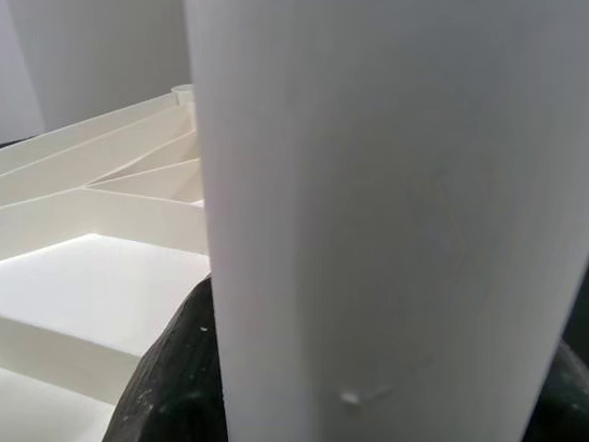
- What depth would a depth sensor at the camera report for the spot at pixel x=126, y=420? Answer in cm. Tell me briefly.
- I'd say 5.7 cm.
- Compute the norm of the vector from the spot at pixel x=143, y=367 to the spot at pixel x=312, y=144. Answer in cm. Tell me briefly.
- It's about 4.2 cm.
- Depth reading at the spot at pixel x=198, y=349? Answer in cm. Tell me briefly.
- Estimated at 6.2 cm.
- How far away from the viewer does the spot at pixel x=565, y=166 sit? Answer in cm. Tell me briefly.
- Approximately 4.9 cm.
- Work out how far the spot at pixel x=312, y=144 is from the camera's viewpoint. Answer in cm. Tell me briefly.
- Roughly 4.8 cm from the viewpoint.
